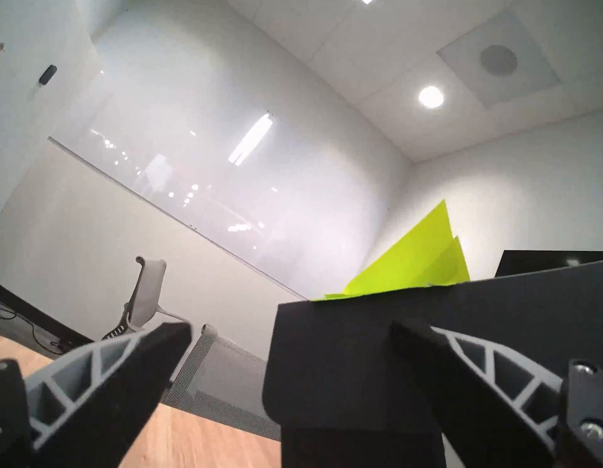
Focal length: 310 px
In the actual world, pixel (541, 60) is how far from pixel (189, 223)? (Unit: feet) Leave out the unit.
8.6
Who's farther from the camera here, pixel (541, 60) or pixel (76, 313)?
pixel (76, 313)
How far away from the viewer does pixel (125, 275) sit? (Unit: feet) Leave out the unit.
7.0
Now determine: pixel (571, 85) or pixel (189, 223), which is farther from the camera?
pixel (189, 223)
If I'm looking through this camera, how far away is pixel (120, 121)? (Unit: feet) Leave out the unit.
7.1
